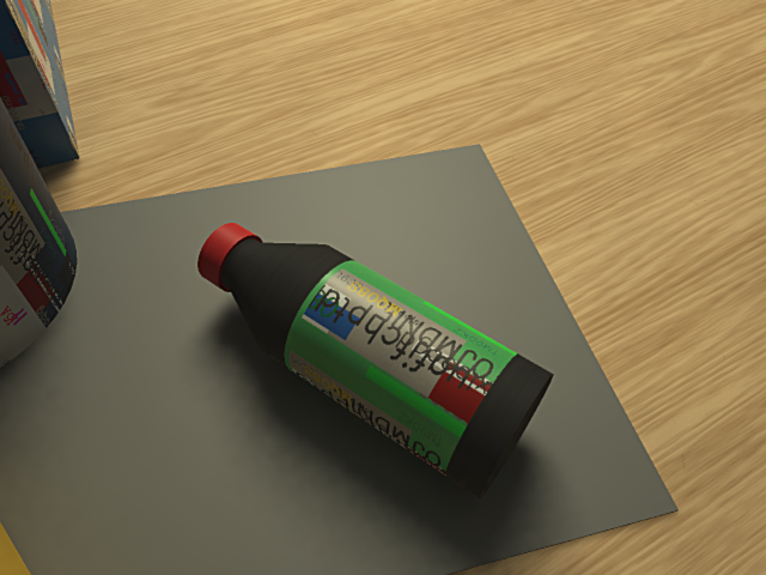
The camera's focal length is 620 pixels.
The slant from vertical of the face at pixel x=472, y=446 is 38 degrees.
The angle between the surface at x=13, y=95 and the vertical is 0 degrees.
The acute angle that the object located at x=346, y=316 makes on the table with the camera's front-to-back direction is 56 degrees.
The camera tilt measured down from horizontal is 52 degrees.
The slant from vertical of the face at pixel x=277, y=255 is 65 degrees.
